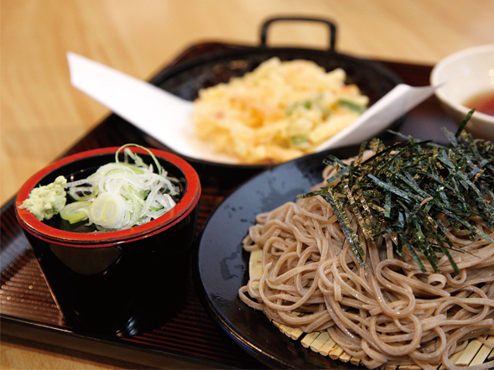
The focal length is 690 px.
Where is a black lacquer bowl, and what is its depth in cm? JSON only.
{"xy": [117, 258], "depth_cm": 29.3}
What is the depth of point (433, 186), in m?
0.319
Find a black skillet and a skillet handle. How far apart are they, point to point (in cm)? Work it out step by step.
Black skillet: at (252, 57), depth ≈ 57.1 cm
Skillet handle: at (299, 19), depth ≈ 56.8 cm
Difference across the image ≈ 4.9 cm
Depth difference = 57.1 − 56.8 = 0.3 cm
Total distance = √(difference across the image² + depth difference²) = √(4.9² + 0.3²) = 4.9 cm
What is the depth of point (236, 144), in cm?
45.3
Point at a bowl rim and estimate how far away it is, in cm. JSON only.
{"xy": [113, 235], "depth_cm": 28.7}
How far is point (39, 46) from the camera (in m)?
0.679
